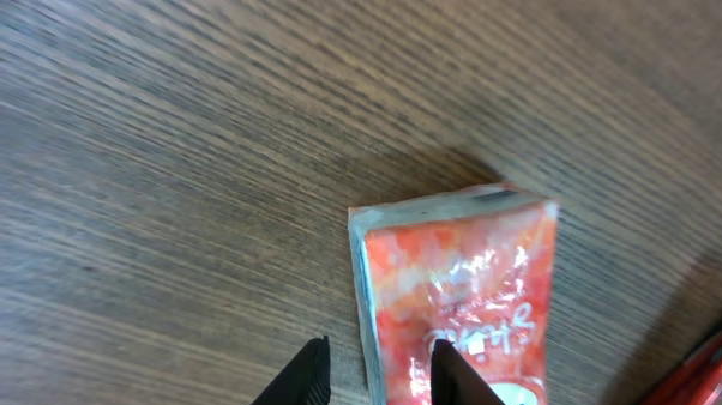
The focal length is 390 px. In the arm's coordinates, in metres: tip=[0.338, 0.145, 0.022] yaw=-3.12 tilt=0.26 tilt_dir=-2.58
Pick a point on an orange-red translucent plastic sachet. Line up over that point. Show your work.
Orange-red translucent plastic sachet: pixel (468, 301)
Spot straight below the gripper: (379, 357)
Gap right in the picture ≈ 0.022 m
Gap up in the picture ≈ 0.013 m
Picture right, in the arm's axes = (cos(yaw), sin(yaw)) = (cos(-3.12), sin(-3.12)) = (-1.000, -0.022)
Picture up, in the arm's axes = (-sin(yaw), cos(yaw)) = (0.022, -1.000)
Move = gap right * picture right + gap up * picture up = 0.022 * (-1.000, -0.022) + 0.013 * (0.022, -1.000) = (-0.022, -0.013) m
New position = tip + move = (0.338, 0.145) + (-0.022, -0.013) = (0.316, 0.132) m
Length of the move = sqrt((-0.022)^2 + (-0.013)^2) = 0.026 m
Lined up before the move (within 0.02 m)? 0.026 >= 0.02, so no
